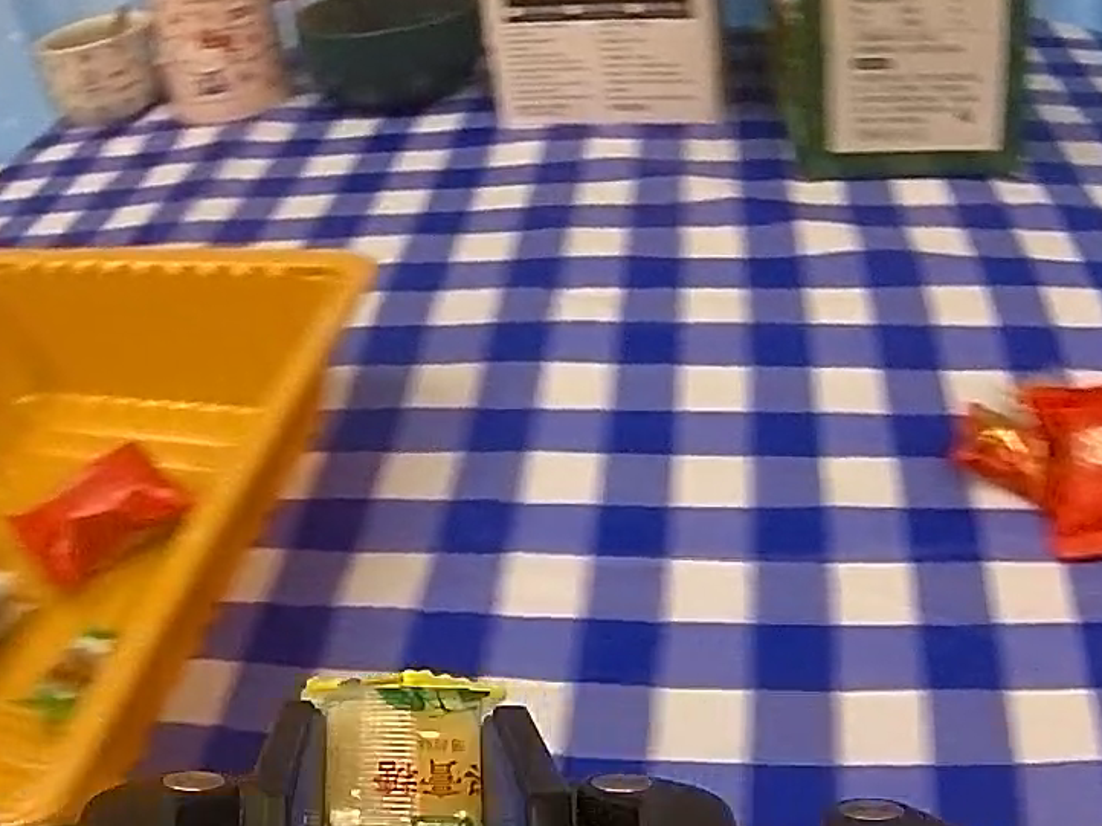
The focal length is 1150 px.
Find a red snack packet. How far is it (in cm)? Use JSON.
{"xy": [119, 501], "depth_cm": 42.0}
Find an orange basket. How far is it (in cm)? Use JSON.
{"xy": [26, 364], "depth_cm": 52.5}
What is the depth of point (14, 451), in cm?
50.1
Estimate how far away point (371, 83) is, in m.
0.71
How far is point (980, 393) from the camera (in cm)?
42.1
